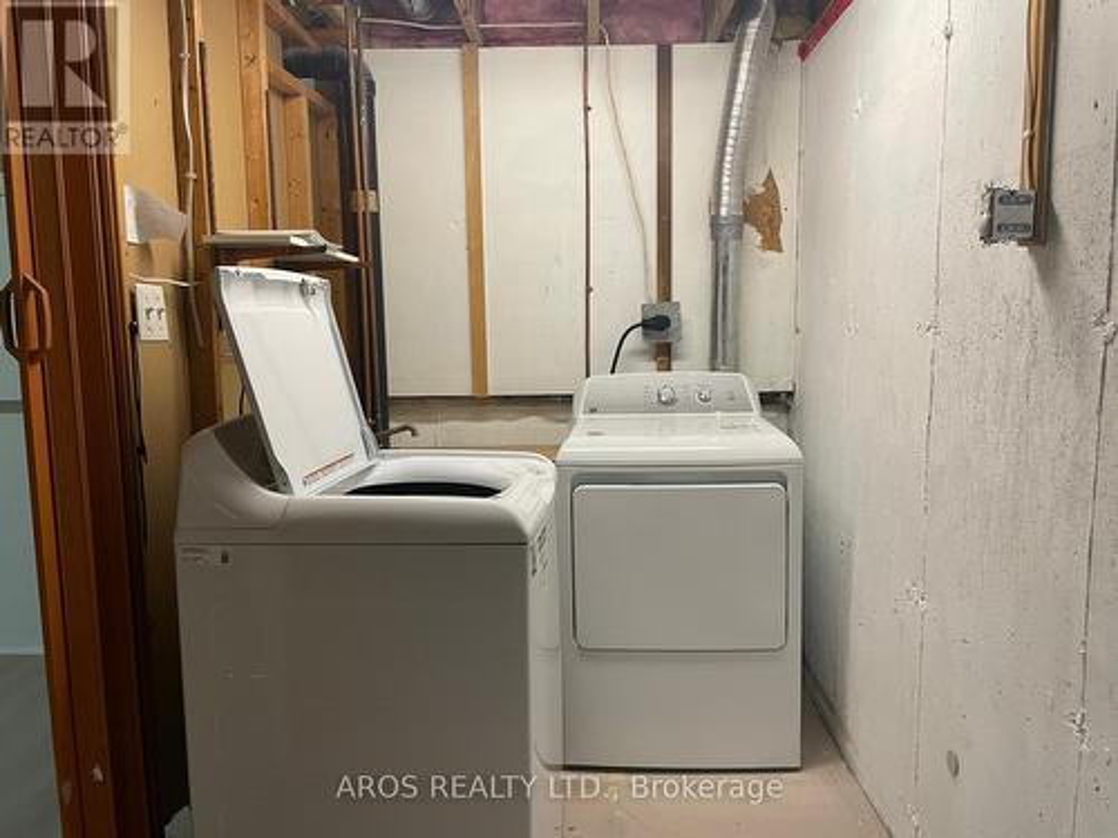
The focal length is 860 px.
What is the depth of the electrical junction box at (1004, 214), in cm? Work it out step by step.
Opposite edges: (1006, 186), (1006, 243)
Real size ≈ 8.8 cm
Size in the image = 243 - 186 = 57 px
Distance = focal length × real size / size in the image = 860 × 8.8 / 57 = 132.8 cm
